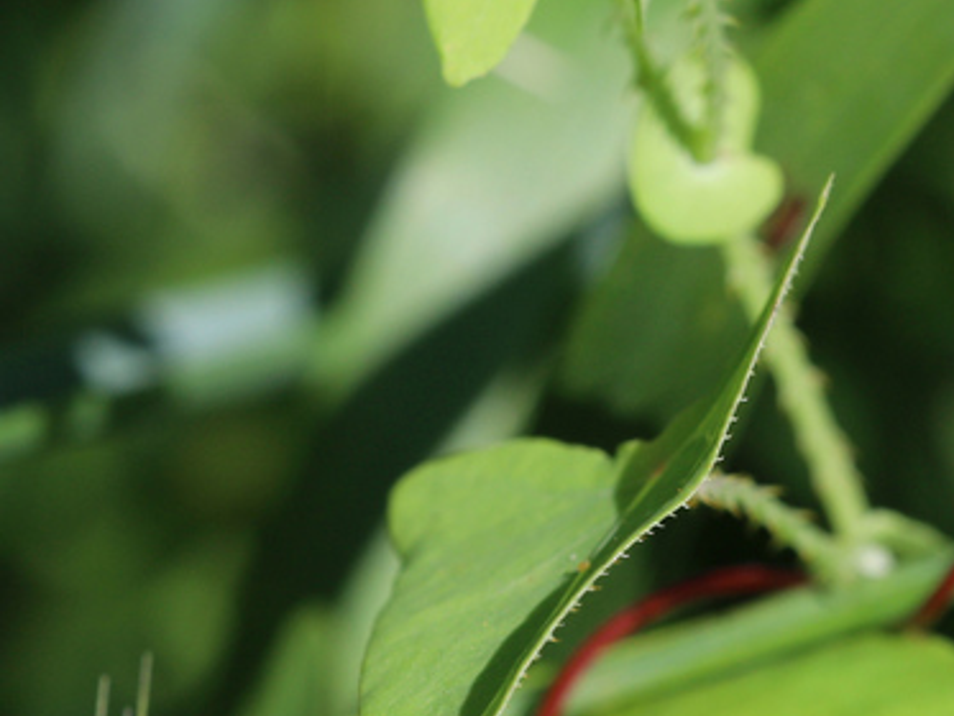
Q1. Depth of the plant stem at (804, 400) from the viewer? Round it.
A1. 0.12 m

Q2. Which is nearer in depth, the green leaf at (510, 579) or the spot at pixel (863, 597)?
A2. The green leaf at (510, 579)

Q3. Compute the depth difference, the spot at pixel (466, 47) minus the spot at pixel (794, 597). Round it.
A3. -0.02 m

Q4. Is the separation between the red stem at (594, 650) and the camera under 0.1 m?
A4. No

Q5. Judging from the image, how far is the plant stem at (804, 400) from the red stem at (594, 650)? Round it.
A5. 0.02 m

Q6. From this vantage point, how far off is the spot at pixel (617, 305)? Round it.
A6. 0.14 m

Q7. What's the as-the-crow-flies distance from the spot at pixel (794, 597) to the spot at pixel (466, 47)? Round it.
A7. 0.04 m

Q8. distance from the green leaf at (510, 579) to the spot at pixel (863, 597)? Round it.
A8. 0.03 m

